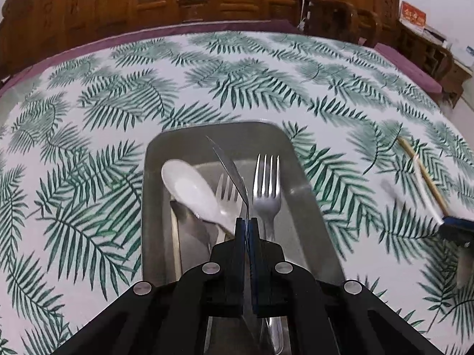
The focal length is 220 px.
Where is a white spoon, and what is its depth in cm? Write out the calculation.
Location: (184, 182)
Endpoints: (187, 207), (211, 188)
Apparent size = sqrt((211 - 187)^2 + (207 - 188)^2) = 31 px
Real size ≈ 2.6 cm
Depth = focal length * real size / apparent size = 220 * 2.6 / 31 = 18.5 cm
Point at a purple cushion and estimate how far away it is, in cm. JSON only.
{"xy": [383, 49], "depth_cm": 96.9}
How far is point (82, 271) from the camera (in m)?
0.14
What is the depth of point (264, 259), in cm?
9.0
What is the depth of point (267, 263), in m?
0.09
